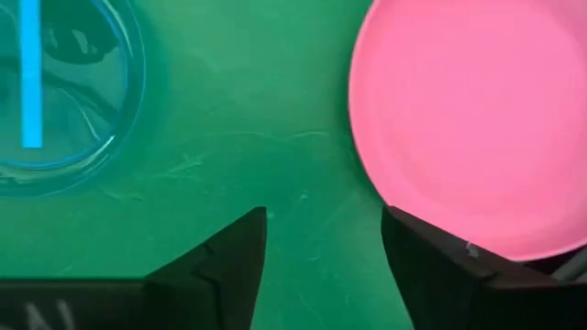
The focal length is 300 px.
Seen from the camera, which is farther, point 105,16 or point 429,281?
point 105,16

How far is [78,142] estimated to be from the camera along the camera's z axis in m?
0.19

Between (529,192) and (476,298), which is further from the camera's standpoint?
(529,192)

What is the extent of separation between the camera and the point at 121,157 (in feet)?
0.62

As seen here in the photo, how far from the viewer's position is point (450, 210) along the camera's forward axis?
182 mm

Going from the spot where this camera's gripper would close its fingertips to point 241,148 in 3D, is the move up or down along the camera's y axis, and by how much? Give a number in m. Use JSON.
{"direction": "up", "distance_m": 0.031}

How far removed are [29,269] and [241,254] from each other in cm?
20.2

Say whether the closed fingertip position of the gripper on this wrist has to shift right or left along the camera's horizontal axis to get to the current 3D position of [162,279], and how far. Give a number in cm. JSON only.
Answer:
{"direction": "left", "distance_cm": 3.6}

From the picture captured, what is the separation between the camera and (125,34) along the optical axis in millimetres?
185

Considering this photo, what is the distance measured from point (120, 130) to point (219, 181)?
7.1 cm

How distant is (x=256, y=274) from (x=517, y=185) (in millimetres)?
182

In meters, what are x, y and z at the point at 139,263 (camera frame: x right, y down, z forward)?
(-0.101, 0.063, 0.191)

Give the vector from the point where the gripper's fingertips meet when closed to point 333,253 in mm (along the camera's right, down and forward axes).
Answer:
(15, 38, 85)

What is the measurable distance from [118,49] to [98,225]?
11.2cm

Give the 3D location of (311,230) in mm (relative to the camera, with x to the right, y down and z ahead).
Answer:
(11, 41, 193)

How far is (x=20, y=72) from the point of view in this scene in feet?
0.60

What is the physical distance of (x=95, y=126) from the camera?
18.7cm

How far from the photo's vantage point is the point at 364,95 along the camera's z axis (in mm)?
175

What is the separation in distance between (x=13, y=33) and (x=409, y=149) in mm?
257

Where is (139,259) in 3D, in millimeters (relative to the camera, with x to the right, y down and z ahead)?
(-101, 60, 191)

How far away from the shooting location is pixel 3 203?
0.19 metres

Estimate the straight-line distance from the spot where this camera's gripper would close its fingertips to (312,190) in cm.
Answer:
8.3

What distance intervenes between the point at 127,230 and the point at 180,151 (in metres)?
0.06

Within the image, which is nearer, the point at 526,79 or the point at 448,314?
the point at 448,314

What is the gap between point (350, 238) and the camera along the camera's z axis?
0.636 feet
